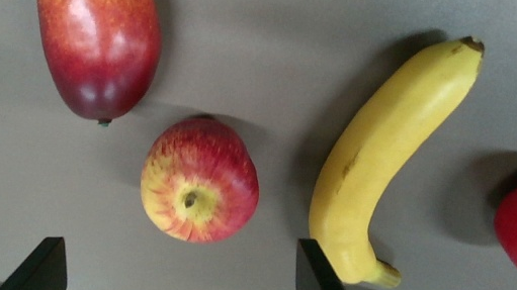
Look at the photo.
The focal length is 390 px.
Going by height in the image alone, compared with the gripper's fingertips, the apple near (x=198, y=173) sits higher.
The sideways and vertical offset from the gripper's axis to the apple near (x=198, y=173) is 1 cm right and 2 cm up.
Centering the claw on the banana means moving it 14 cm right and 7 cm up.
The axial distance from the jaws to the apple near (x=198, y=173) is 6 cm.
